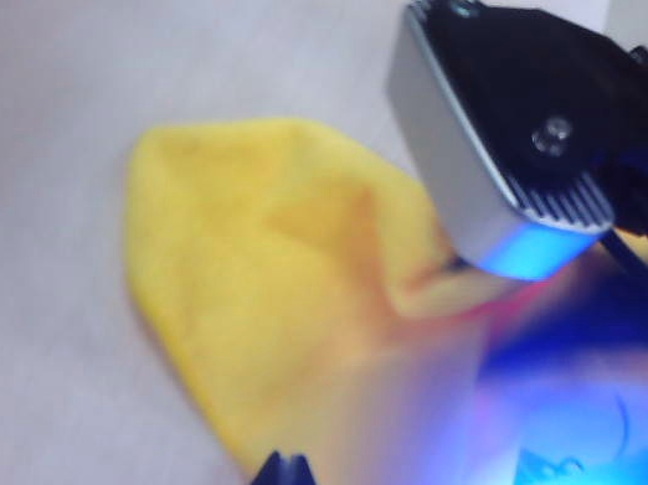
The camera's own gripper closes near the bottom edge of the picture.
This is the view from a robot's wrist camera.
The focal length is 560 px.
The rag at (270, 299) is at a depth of 0.250 meters.
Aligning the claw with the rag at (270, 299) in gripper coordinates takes 0.024 meters left and 0.066 meters down.
